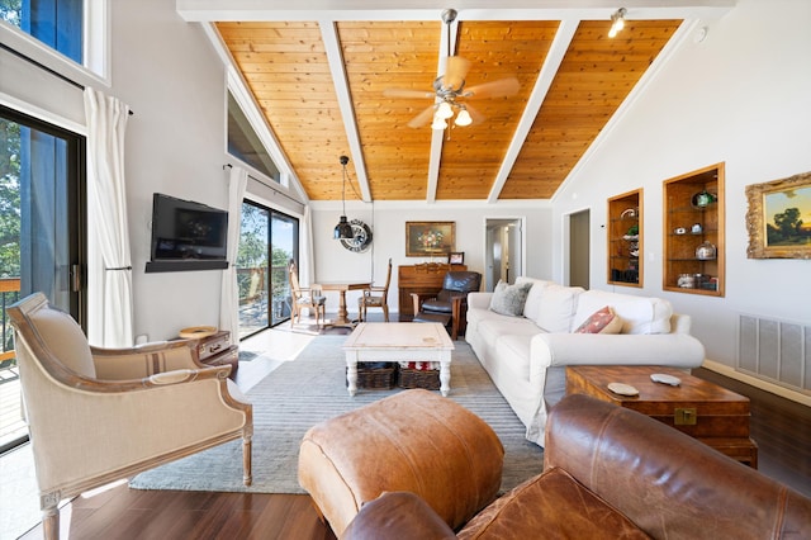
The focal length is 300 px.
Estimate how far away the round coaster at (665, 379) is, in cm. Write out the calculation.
Opposite edges: (650, 375), (681, 382)
Physical size: about 15.7 cm
Size in pixels = sqrt((681 - 650)^2 + (382 - 375)^2) = 32 px
Distance = focal length * physical size / size in pixels = 300 * 15.7 / 32 = 147.2 cm
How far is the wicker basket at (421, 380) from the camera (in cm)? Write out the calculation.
Opposite edges: (397, 378), (440, 380)
Physical size: about 36.4 cm
Size in pixels = sqrt((440 - 397)^2 + (380 - 378)^2) = 43 px
Distance = focal length * physical size / size in pixels = 300 * 36.4 / 43 = 254.0 cm
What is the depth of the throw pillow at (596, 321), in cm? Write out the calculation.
Opposite edges: (575, 329), (622, 329)
Physical size: about 31.0 cm
Size in pixels = 622 - 575 = 47 px
Distance = focal length * physical size / size in pixels = 300 * 31.0 / 47 = 197.9 cm
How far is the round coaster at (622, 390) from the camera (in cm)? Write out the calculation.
Opposite edges: (606, 386), (639, 393)
Physical size: about 14.9 cm
Size in pixels = sqrt((639 - 606)^2 + (393 - 386)^2) = 34 px
Distance = focal length * physical size / size in pixels = 300 * 14.9 / 34 = 131.5 cm
